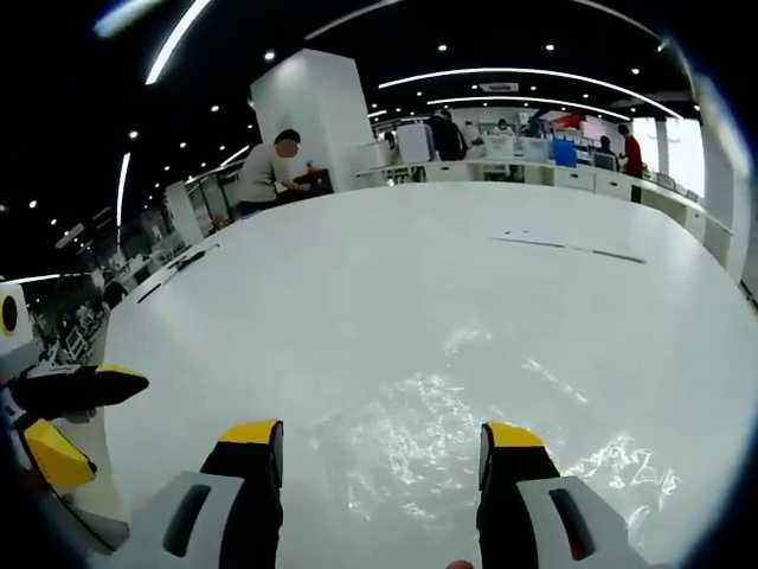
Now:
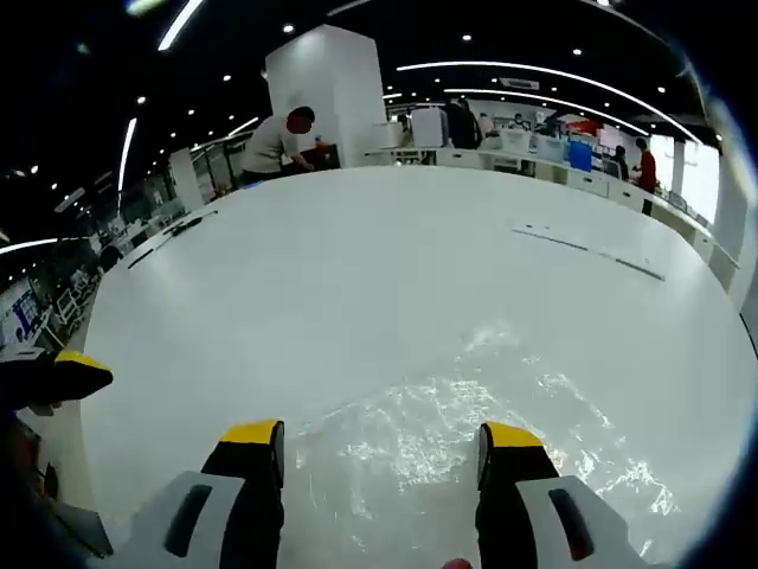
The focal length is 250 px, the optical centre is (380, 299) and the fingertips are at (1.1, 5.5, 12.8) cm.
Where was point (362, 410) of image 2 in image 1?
[358, 416]
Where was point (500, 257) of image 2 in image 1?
[484, 266]
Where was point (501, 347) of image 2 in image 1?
[487, 350]
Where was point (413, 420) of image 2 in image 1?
[409, 422]
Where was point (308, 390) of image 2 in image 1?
[310, 402]
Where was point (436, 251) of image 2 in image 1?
[424, 266]
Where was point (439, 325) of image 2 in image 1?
[430, 335]
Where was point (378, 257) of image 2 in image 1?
[371, 277]
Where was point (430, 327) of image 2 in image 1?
[421, 338]
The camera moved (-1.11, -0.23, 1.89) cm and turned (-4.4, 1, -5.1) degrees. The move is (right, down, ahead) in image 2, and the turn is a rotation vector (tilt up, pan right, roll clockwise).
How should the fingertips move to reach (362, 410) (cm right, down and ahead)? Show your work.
Same point in image 1: (358, 416)
Lens distortion: too large to triangulate
Estimated depth ≈ 14.2 cm
Right of the camera ≈ -1.1 cm
Down from the camera ≈ 6.8 cm
From the fingertips = (right, down, depth) - fingertips = (-1.1, 6.8, 14.2) - (1.1, 5.5, 12.8) = (-2.2, 1.3, 1.4) cm
If I closed now, would that point be between the fingertips? maybe
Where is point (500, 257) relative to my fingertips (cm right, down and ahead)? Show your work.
Same point in image 1: (484, 266)
Lens distortion: too large to triangulate
Estimated depth ≈ 26.8 cm
Right of the camera ≈ 14.2 cm
Down from the camera ≈ -5.0 cm
From the fingertips = (right, down, depth) - fingertips = (14.2, -5.0, 26.8) - (1.1, 5.5, 12.8) = (13.1, -10.5, 14.0) cm
If I closed now, would that point be between the fingertips? no
